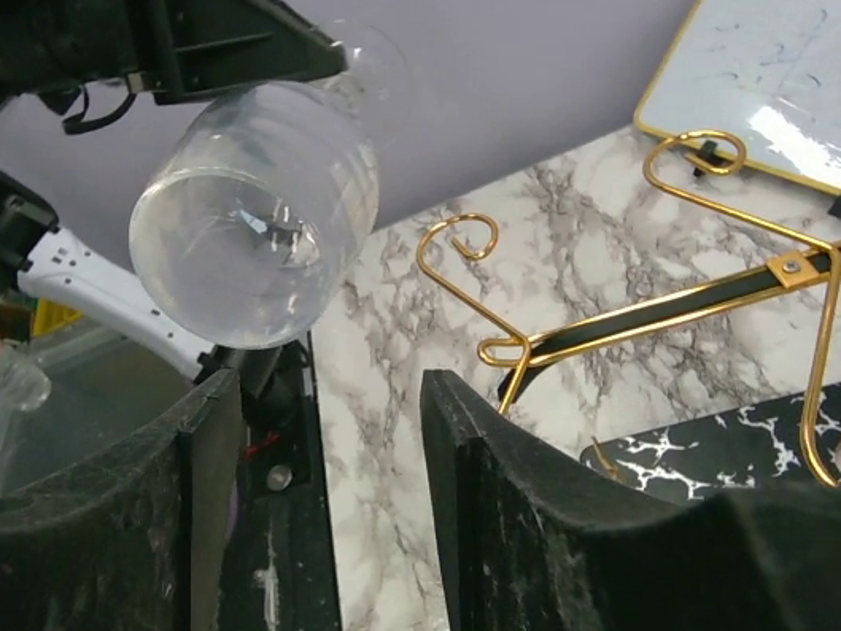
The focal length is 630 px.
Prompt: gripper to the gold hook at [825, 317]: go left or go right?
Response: Right.

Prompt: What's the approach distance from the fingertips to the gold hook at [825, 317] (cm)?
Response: 8.5 cm.

